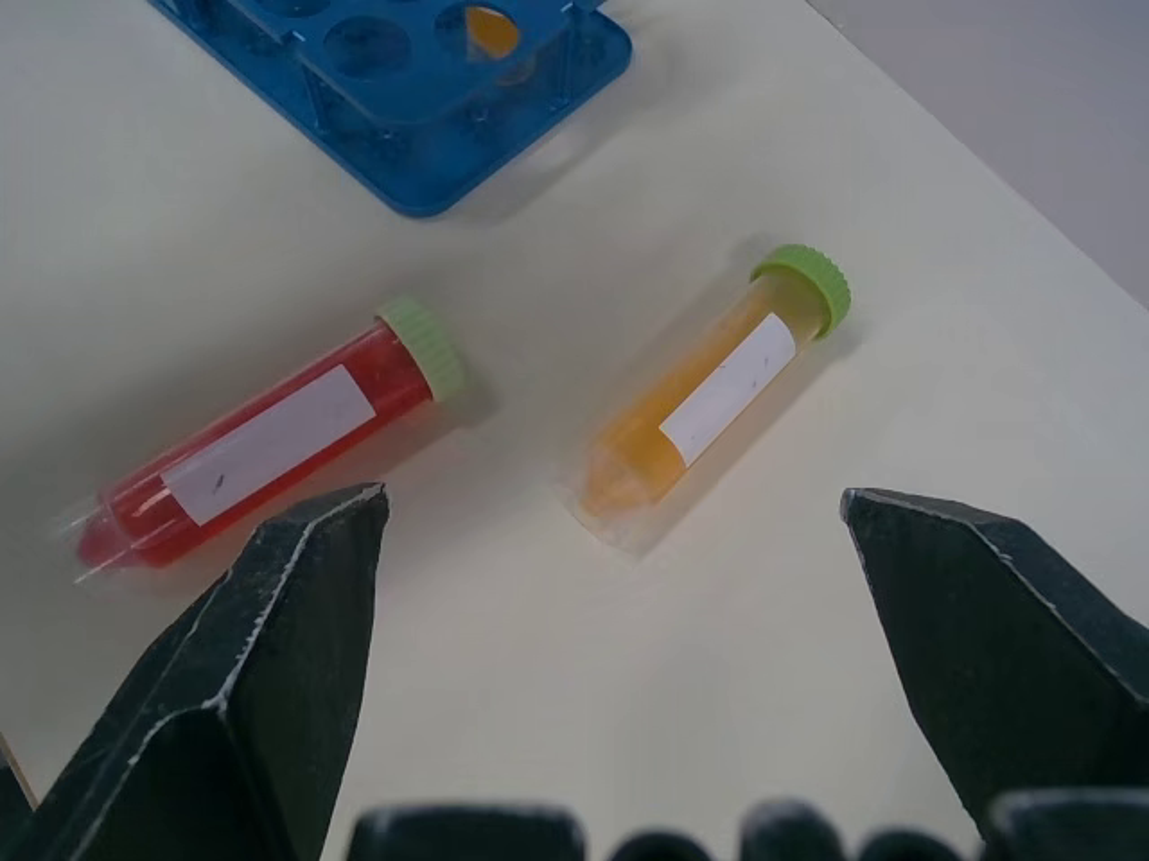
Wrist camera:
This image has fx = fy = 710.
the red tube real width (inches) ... 1.0
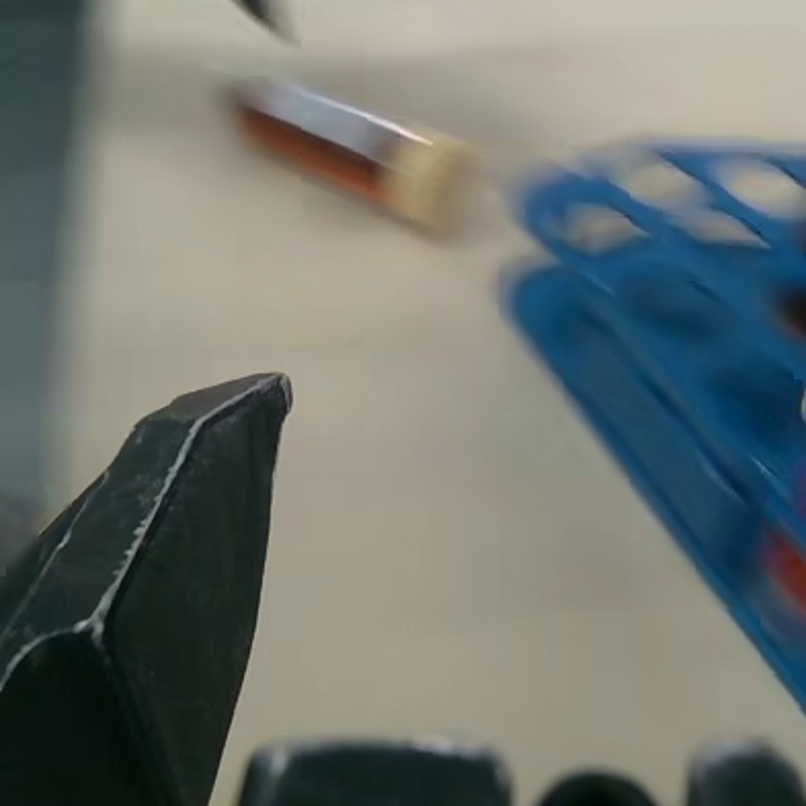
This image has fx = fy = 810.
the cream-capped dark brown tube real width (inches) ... 1.1
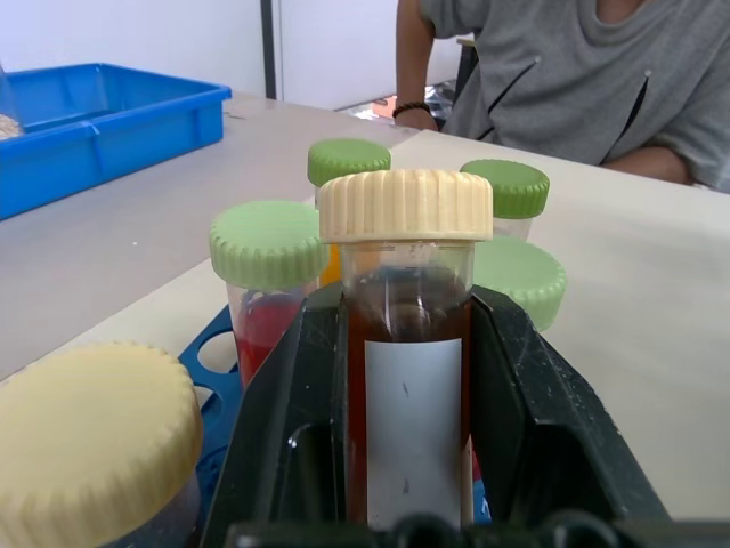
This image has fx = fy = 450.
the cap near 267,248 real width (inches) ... 1.2
